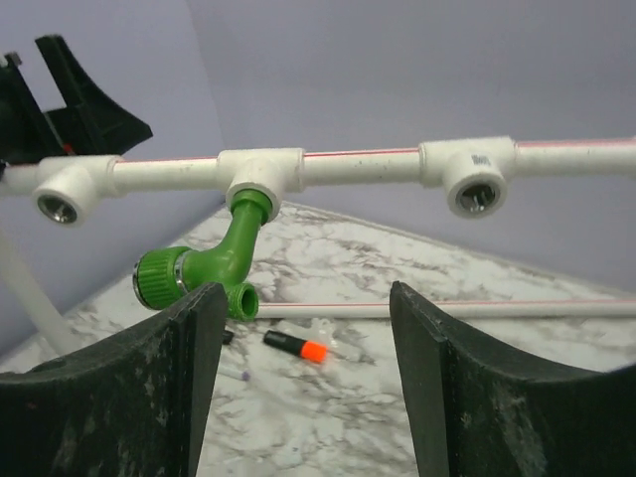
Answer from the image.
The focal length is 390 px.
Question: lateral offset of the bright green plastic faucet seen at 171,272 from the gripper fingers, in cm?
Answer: Left: 7.9 centimeters.

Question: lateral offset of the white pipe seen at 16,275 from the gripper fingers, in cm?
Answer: Left: 29.9 centimeters.

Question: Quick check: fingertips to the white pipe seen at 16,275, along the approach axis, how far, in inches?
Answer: 5.6 inches.

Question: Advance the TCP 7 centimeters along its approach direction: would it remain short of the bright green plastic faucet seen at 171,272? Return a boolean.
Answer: False

